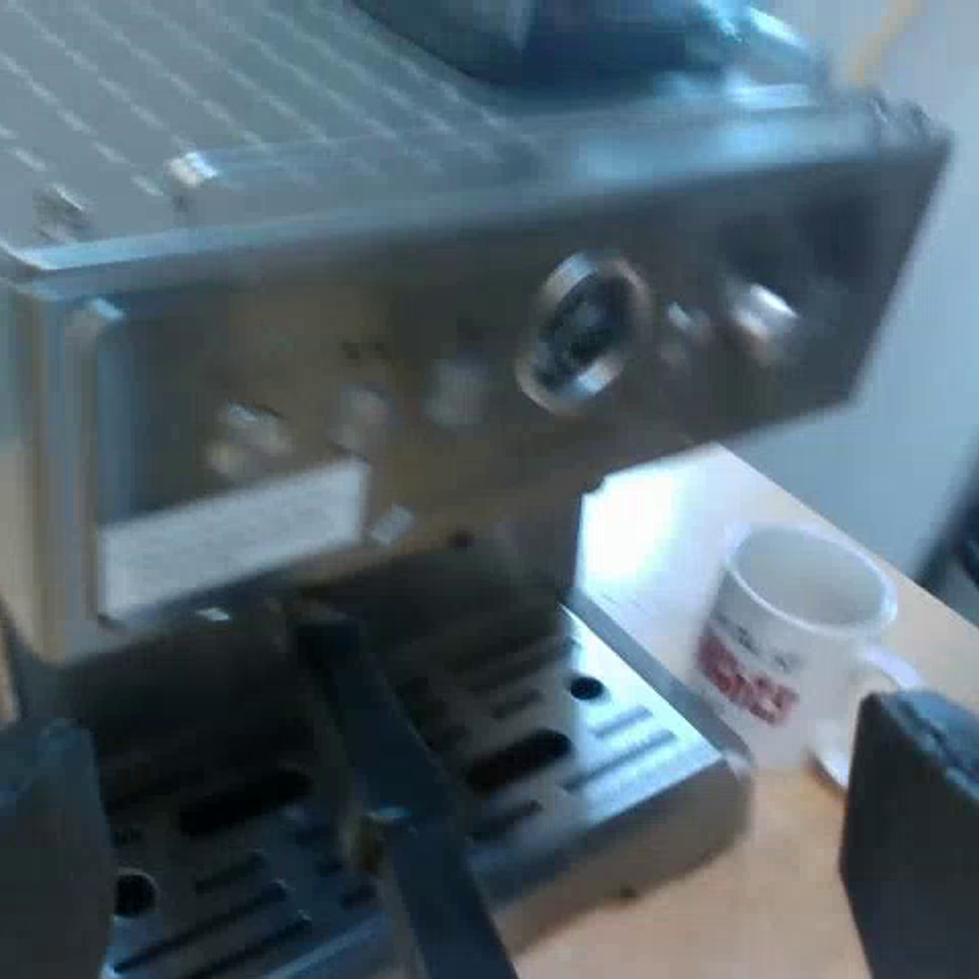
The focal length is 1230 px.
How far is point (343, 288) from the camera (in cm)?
26.5
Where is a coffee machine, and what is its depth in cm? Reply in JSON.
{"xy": [217, 317], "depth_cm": 24.9}
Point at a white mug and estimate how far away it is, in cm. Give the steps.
Pixel: (788, 653)
Edge pixels: (775, 768), (846, 544)
Apparent size = √((846 − 775)² + (768 − 544)²) = 235 px
True size ≈ 11.6 cm
Depth = focal length × true size ÷ apparent size = 1230 × 11.6 ÷ 235 = 60.7 cm
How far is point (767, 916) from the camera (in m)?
0.54
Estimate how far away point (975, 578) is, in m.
1.20
